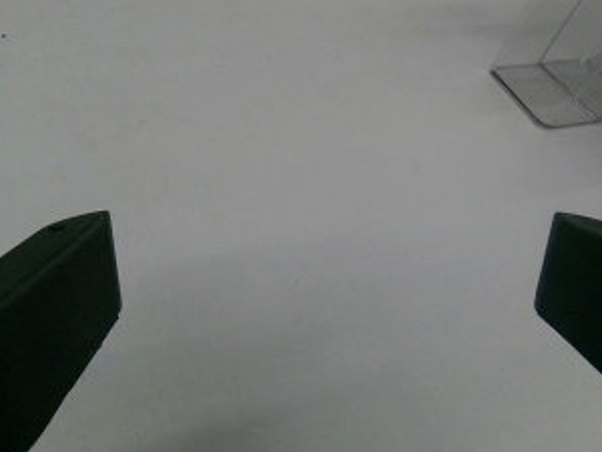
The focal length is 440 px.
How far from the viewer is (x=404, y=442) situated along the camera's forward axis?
0.142 m

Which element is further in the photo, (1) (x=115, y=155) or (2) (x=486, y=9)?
(2) (x=486, y=9)

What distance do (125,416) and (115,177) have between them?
9.9cm

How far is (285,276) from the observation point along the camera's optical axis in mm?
171

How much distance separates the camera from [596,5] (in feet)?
0.728

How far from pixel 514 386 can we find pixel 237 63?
208mm

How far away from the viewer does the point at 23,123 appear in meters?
0.196

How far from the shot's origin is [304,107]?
0.232 metres

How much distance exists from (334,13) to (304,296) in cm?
21.4

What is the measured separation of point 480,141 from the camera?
0.238m

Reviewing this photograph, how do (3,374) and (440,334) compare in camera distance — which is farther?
(440,334)

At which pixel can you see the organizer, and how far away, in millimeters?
(596, 73), 238 millimeters

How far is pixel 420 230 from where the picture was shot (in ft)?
0.641

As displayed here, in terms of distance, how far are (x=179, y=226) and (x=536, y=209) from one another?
0.556ft

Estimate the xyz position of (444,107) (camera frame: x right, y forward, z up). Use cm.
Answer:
(8.3, 25.1, 6.9)

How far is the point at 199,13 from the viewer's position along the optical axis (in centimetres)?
27.0

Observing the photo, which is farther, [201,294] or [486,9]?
[486,9]

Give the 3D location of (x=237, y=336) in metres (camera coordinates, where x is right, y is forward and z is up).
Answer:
(-0.022, 0.154, -0.039)
